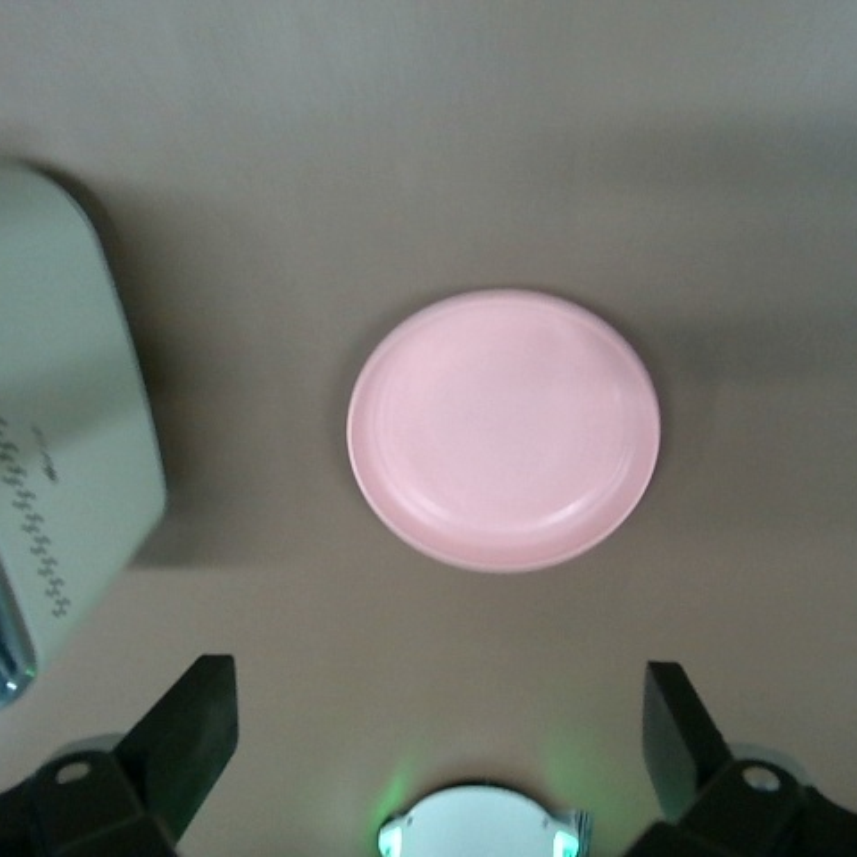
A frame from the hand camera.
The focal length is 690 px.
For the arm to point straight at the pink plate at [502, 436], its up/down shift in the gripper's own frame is 3.6 cm up.
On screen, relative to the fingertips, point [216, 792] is lower.
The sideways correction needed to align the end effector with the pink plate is 2.1 cm to the right.
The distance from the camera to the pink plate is 46.1 cm.
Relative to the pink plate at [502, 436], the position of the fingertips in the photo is lower.
